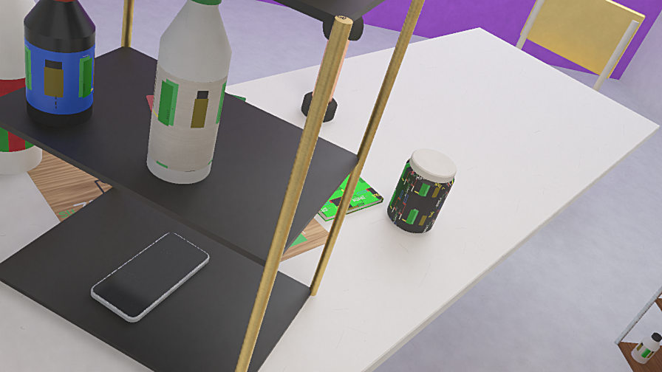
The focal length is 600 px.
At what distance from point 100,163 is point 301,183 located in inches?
8.72

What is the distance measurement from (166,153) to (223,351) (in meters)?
0.277

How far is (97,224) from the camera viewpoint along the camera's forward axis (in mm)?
821

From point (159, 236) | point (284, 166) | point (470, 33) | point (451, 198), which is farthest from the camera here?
point (470, 33)

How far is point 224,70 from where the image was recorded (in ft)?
1.723

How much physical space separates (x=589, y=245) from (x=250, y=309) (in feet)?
6.998

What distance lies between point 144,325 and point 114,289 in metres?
0.061

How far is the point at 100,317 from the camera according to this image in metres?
0.707

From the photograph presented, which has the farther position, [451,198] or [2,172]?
[451,198]

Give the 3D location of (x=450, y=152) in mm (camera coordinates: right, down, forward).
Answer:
(249, -70, 1260)

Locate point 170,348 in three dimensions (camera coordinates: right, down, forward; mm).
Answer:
(-186, 188, 699)

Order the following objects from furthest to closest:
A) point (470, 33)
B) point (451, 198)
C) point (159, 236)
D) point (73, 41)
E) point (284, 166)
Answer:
point (470, 33) → point (451, 198) → point (159, 236) → point (284, 166) → point (73, 41)

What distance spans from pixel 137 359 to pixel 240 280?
17.7 cm

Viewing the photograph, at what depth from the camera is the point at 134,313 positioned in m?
0.713

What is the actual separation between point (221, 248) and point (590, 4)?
2.184 m

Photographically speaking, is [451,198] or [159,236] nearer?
[159,236]

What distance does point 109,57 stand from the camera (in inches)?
28.64

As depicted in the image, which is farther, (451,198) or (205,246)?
(451,198)

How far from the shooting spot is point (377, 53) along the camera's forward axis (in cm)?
157.5

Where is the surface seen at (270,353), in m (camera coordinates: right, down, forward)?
(-0.074, 0.204, 0.735)

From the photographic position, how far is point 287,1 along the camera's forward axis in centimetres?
40.4

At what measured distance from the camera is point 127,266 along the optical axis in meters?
0.766

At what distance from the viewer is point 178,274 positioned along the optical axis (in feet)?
2.554
